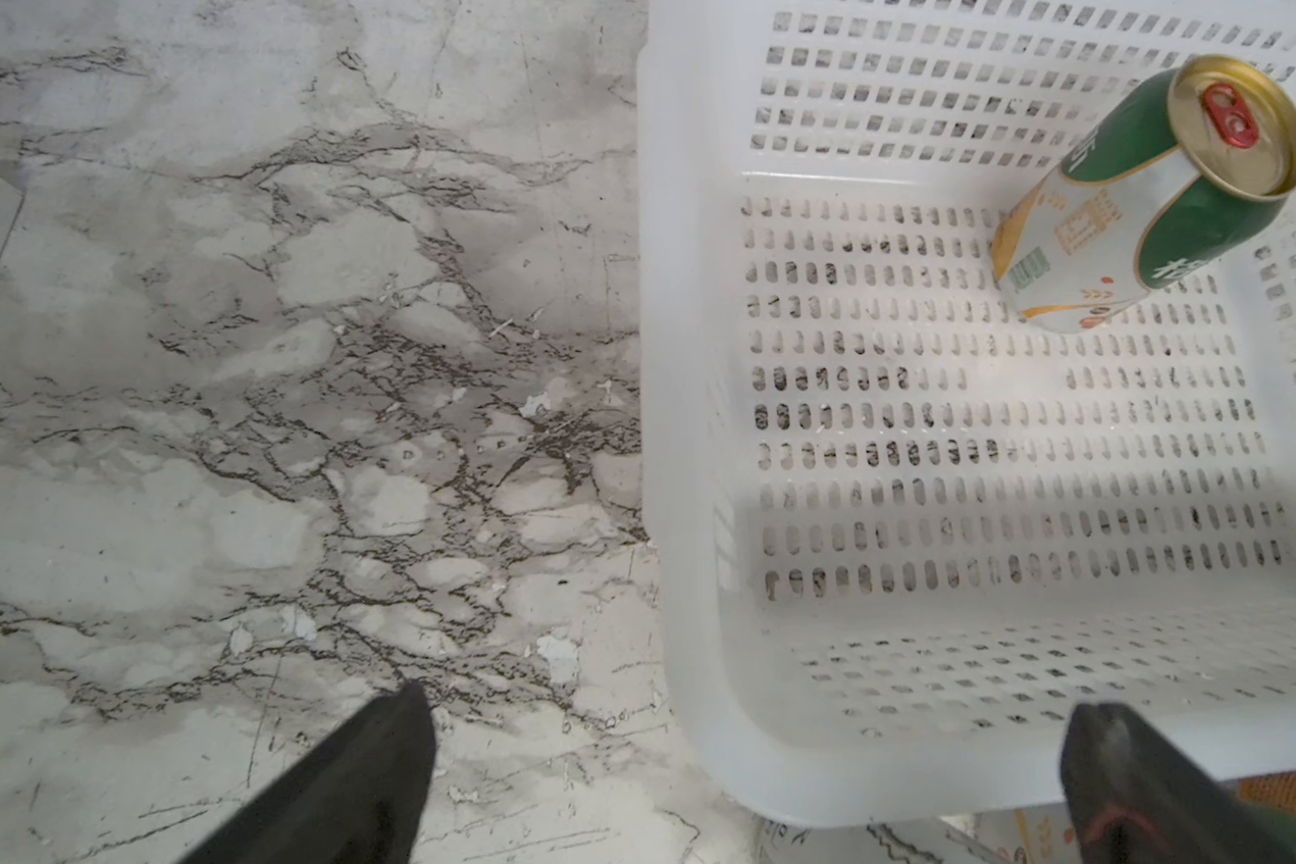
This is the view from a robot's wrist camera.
Width-wise, the gold-topped green can comes in at 0.061 m.
The camera depth at the gold-topped green can is 0.227 m.
